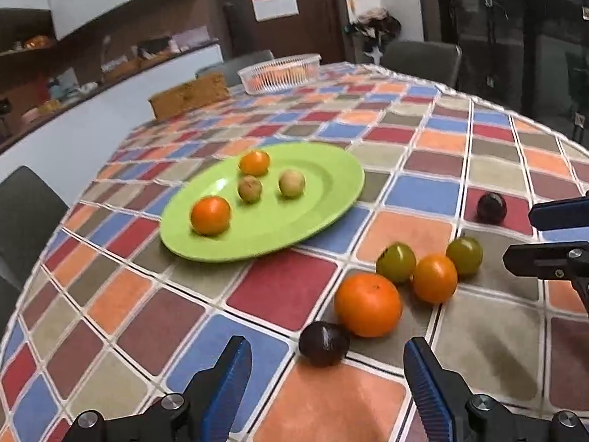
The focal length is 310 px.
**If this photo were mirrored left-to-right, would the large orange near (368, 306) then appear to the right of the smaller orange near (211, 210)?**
no

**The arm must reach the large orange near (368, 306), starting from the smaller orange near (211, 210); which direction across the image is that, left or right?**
right

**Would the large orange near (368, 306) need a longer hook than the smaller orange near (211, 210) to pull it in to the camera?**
no

